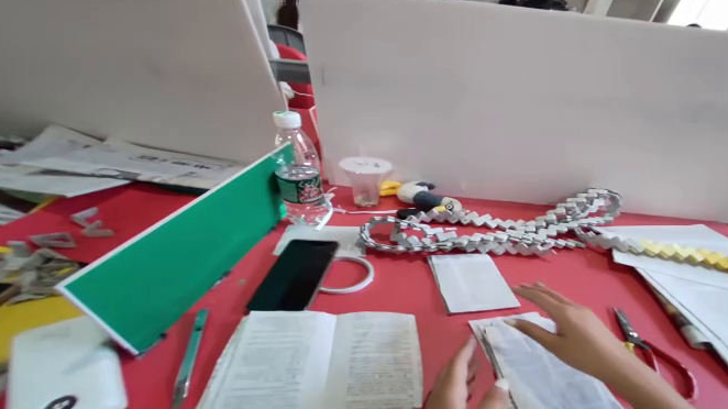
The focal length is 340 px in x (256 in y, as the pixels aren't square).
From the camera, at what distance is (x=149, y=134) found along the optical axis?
2.989ft

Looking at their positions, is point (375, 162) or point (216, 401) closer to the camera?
point (216, 401)

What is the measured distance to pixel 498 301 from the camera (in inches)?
16.24

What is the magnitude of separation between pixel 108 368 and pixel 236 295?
0.470 feet

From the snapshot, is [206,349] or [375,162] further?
[375,162]

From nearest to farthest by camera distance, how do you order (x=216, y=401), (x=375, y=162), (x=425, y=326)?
(x=216, y=401) → (x=425, y=326) → (x=375, y=162)

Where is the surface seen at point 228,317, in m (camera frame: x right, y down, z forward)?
(-0.156, 0.179, 0.430)

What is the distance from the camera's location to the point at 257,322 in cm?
40.0

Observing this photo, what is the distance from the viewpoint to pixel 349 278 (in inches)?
18.76

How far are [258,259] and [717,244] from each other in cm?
78.1

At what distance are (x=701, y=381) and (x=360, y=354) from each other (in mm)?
387

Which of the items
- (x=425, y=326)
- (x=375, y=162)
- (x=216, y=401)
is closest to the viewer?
(x=216, y=401)

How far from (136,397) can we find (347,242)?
325 millimetres

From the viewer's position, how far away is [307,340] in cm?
36.8

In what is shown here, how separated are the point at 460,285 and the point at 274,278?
14.30 inches

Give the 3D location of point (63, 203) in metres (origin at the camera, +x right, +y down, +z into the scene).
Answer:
(-0.441, 0.008, 0.644)

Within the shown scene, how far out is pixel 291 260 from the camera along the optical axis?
664 mm

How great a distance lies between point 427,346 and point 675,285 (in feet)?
1.283

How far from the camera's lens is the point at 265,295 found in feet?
2.114

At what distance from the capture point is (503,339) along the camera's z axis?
0.349 meters

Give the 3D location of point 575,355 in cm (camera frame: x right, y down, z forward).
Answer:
(18.5, 17.6, 25.2)

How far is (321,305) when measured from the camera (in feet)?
1.422
